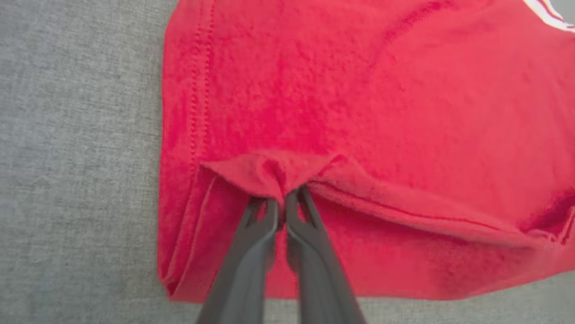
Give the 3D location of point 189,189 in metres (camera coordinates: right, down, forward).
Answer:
(-0.038, 0.011, 0.113)

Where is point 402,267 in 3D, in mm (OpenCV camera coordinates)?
(61, 57, 159)

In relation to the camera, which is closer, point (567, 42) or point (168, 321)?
point (168, 321)

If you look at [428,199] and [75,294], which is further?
[428,199]

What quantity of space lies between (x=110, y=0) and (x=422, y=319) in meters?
0.215

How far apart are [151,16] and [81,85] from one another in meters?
0.042

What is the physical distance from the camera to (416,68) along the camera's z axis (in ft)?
0.621

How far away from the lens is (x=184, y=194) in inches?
4.43

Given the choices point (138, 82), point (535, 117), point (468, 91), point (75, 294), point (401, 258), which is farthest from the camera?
point (535, 117)

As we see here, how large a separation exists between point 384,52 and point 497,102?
0.363 feet

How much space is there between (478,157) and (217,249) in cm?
18.0

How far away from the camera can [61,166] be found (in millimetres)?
97

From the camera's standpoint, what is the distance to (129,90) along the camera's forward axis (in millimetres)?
112

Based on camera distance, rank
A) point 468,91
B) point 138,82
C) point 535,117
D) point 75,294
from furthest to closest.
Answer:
point 535,117 > point 468,91 > point 138,82 > point 75,294

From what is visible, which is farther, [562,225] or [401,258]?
[562,225]

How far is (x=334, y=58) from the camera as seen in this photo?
0.157 m

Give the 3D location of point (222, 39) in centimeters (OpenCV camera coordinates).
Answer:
(-2.9, -5.4, 12.9)

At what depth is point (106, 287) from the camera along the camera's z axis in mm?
97

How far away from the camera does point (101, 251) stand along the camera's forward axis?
0.098 metres

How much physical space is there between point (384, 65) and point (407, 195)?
7.6cm

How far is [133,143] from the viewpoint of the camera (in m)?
0.109

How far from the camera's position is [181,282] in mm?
105

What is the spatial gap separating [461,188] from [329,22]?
128mm
